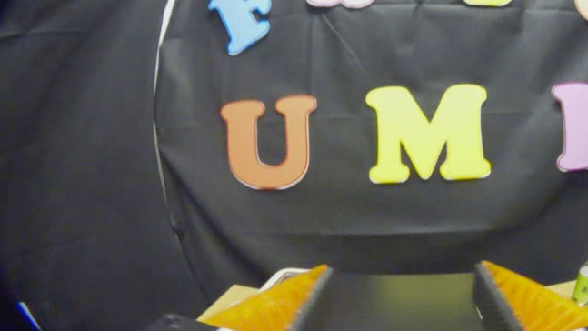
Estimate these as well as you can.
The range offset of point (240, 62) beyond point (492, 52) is 11.1 inches.
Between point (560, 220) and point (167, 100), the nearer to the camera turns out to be point (560, 220).
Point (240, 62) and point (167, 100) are 12.9 inches apart.
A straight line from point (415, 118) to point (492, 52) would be 12.9 inches long.
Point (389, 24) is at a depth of 28.6 inches.
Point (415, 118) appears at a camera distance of 28.6 inches.
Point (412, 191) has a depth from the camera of 29.1 inches.
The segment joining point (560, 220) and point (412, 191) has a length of 18.8 inches.
